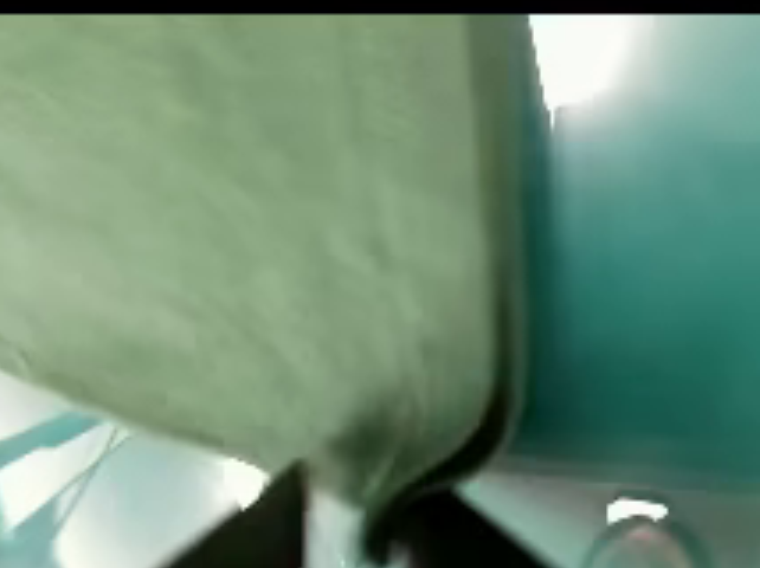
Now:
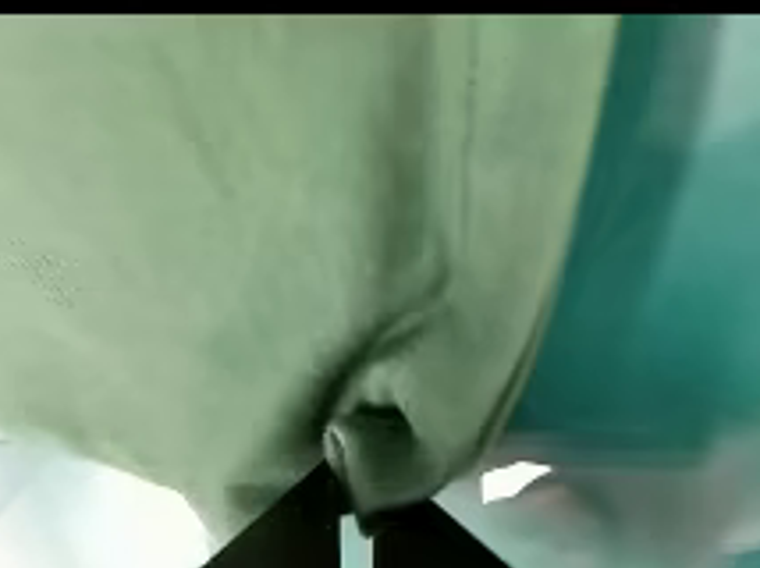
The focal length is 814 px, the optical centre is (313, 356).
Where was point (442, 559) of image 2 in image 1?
on the gripper
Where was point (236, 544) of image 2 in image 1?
on the gripper
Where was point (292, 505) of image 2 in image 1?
on the gripper
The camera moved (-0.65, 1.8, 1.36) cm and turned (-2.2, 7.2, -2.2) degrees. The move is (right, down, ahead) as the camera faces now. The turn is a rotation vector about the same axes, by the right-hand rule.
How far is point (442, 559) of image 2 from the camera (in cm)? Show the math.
Same point in image 1: it moves with the camera, so can't triangulate
Estimated depth: about 11.8 cm
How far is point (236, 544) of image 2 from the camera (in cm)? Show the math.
Same point in image 1: it moves with the camera, so can't triangulate
Estimated depth: about 12.5 cm
